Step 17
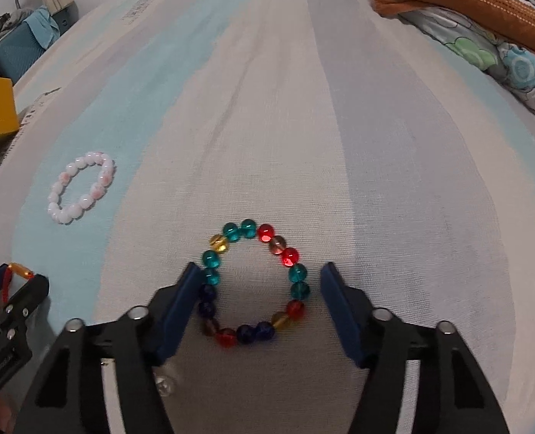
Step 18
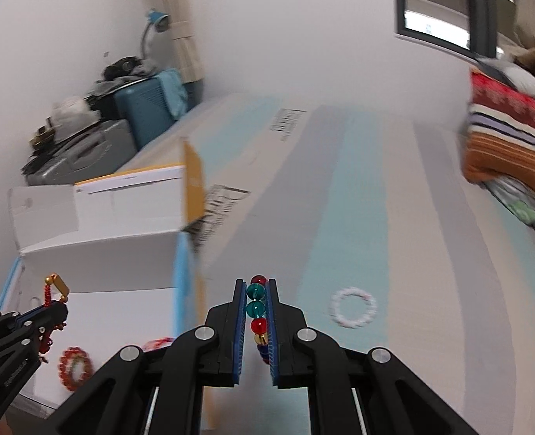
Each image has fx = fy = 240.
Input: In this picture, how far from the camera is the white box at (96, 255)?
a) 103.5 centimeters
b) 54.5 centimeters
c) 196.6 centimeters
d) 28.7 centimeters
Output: d) 28.7 centimeters
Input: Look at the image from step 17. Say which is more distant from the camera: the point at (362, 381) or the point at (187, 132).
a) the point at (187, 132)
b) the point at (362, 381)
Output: a) the point at (187, 132)
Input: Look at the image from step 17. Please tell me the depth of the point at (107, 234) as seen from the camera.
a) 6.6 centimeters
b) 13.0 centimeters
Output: b) 13.0 centimeters
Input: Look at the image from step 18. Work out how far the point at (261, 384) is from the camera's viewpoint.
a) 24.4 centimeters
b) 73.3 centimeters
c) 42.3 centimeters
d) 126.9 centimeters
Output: a) 24.4 centimeters
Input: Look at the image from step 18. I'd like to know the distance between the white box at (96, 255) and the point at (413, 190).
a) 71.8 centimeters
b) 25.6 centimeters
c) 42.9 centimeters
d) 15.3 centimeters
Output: a) 71.8 centimeters
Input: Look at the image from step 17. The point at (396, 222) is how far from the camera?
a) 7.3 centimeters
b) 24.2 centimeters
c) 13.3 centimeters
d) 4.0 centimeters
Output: c) 13.3 centimeters
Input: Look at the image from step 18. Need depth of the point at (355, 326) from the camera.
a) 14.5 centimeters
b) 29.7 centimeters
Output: b) 29.7 centimeters
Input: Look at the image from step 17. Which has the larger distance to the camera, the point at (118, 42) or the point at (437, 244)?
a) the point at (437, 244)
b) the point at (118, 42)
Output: b) the point at (118, 42)
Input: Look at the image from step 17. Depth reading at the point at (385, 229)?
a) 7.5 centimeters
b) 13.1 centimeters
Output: b) 13.1 centimeters
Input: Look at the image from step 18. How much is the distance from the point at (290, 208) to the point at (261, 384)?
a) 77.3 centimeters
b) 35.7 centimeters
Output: b) 35.7 centimeters
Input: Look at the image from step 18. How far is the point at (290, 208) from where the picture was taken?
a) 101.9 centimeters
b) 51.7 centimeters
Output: b) 51.7 centimeters
